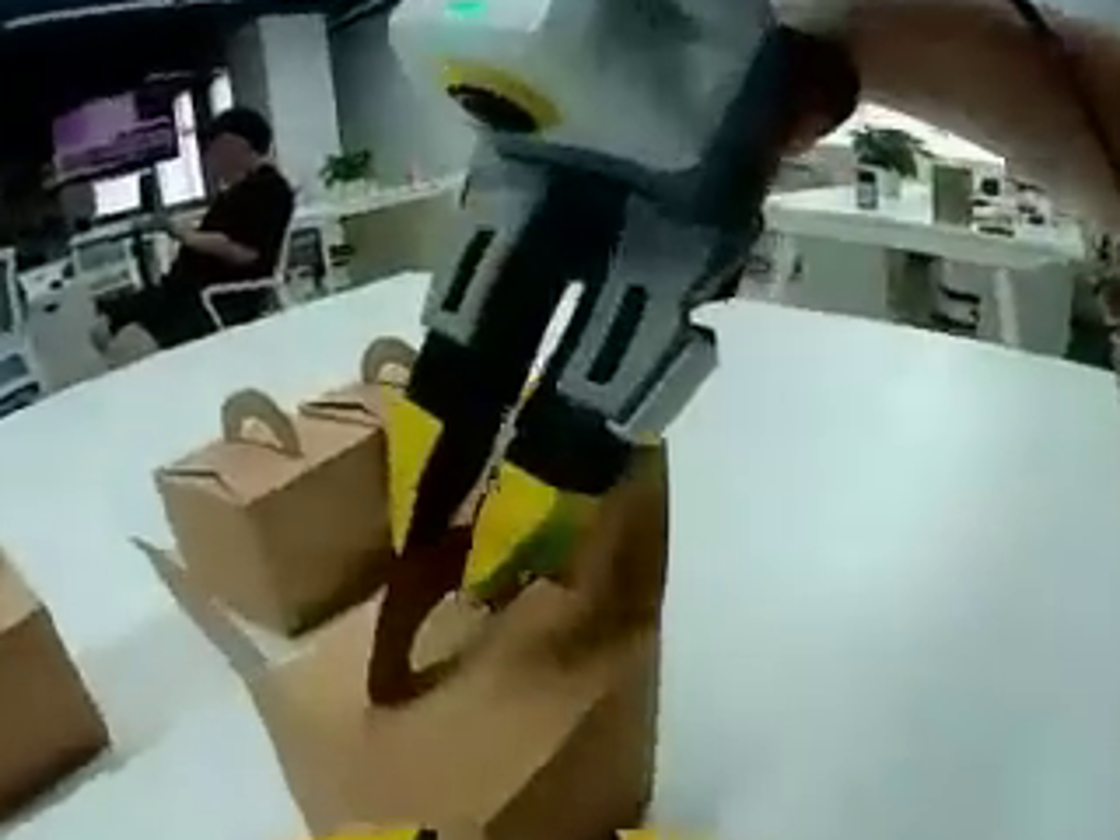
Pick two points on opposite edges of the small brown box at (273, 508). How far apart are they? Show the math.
Real span ≈ 12.5 cm
Edge pixels: (268, 399), (280, 633)
Span in the image = √((280 - 268)² + (633 - 399)²) = 234 px
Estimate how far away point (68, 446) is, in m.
0.716
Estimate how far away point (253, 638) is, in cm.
38.3
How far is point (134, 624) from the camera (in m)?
0.403
